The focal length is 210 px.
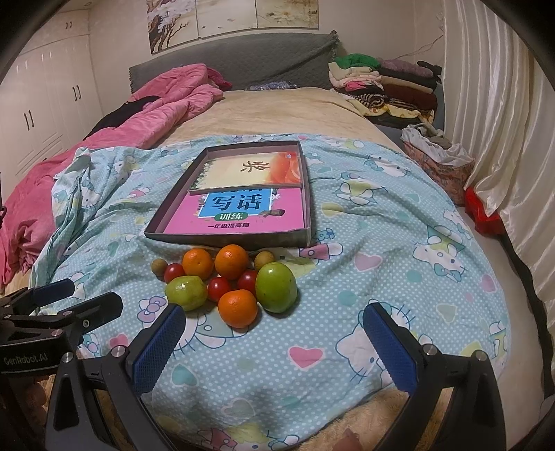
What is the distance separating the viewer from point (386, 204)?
0.301 m

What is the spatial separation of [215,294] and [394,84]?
71.54 inches

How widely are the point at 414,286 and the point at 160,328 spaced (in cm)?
26.4

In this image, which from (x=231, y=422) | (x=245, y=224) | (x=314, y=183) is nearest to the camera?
(x=231, y=422)

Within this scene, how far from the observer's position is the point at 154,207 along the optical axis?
0.338 m

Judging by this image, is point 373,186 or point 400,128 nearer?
point 373,186

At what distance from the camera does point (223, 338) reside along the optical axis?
0.651 ft

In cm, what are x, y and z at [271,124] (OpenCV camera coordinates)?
(-1.4, -41.1, 65.5)

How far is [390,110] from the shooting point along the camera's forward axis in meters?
1.176

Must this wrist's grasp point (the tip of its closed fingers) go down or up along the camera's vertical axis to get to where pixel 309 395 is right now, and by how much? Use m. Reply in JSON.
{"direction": "down", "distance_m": 0.102}

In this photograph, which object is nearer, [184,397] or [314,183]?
[184,397]

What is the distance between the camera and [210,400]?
0.506 ft

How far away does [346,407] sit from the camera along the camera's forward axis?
5.32 inches

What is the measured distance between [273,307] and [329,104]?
3.435ft

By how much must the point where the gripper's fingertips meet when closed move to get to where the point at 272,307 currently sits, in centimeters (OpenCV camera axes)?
(-0.4, 2.8, 7.7)

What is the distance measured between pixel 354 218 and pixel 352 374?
8.67 inches

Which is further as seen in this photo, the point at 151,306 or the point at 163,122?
the point at 163,122

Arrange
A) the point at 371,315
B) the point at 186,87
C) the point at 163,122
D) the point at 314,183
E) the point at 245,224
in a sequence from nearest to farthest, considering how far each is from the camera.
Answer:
the point at 371,315 < the point at 245,224 < the point at 314,183 < the point at 163,122 < the point at 186,87

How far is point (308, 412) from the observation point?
14.6cm

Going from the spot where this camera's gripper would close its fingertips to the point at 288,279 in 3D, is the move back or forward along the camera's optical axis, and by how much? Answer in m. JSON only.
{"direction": "forward", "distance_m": 0.077}

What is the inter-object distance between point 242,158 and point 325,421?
47.2 centimetres

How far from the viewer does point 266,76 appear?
1.519 meters

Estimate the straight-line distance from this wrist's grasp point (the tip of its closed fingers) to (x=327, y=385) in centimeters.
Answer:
11.0

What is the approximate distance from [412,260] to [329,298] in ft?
0.439

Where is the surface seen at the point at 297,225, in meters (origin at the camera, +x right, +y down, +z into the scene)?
(0.030, -0.023, 0.284)

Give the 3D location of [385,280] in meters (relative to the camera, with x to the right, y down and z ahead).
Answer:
(0.132, 0.045, 0.228)

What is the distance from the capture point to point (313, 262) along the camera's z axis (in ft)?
0.817
